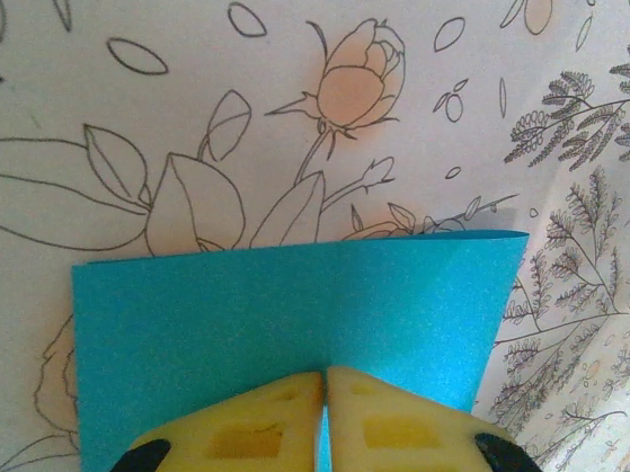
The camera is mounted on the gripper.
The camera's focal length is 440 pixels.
Question: Please tell me the depth of the surface at (300, 463) as seen from the camera. Answer in a sentence.
Answer: The camera sees the surface at (300, 463) at a depth of 58 millimeters.

Question: What distance is the paper located at (287, 330) from the camera at? Answer in a sentence.
Answer: Looking through the camera, the paper located at (287, 330) is about 81 millimeters away.

Question: Which one's nearer, the surface at (386, 28) or the surface at (568, 91)? Answer in a sentence.
Answer: Between the surface at (386, 28) and the surface at (568, 91), the lens is nearest to the surface at (386, 28).

Question: Tell me the distance from the viewpoint to the surface at (336, 471). Answer in a sentence.
Answer: From where the picture was taken, the surface at (336, 471) is about 57 millimeters away.

Question: the depth at the surface at (54, 432)? Answer in a sentence.
Answer: The surface at (54, 432) appears at a camera distance of 66 millimeters.

Question: What depth does the camera see the surface at (107, 169) at? Answer in a sentence.
Answer: The camera sees the surface at (107, 169) at a depth of 57 millimeters.

Question: How far back from the lens is the surface at (533, 356)? Use a full sentence.
Answer: The distance between the camera and the surface at (533, 356) comes out to 144 millimeters.

